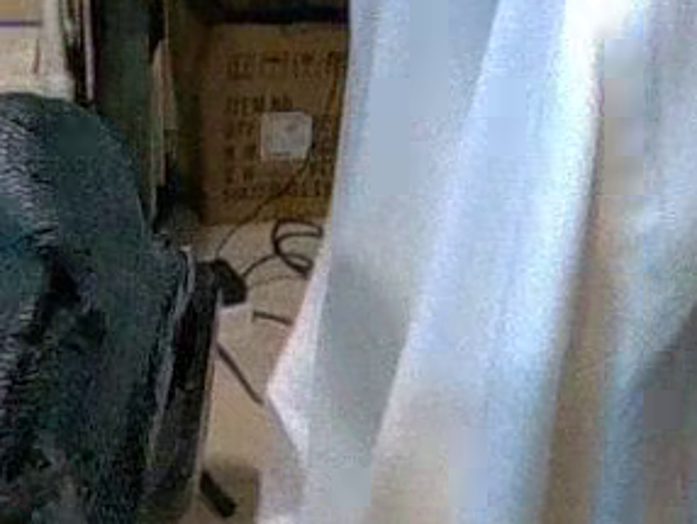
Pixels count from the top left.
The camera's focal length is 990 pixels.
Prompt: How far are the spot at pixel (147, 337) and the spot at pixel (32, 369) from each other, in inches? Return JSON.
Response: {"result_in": 0.5}

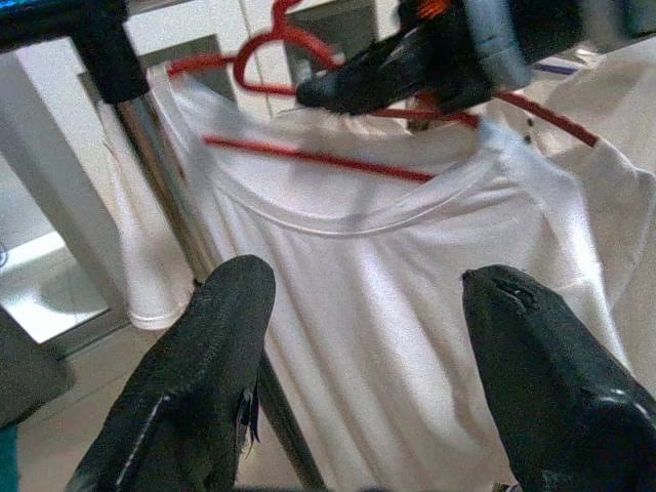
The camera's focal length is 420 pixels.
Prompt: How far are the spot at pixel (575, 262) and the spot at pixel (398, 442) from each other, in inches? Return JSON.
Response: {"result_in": 10.2}

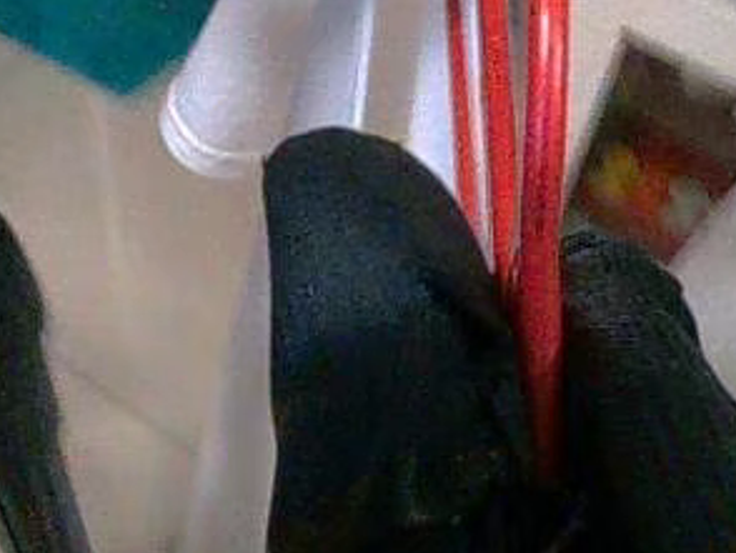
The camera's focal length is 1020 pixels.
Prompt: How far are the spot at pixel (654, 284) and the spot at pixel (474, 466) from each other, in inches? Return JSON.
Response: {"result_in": 0.9}

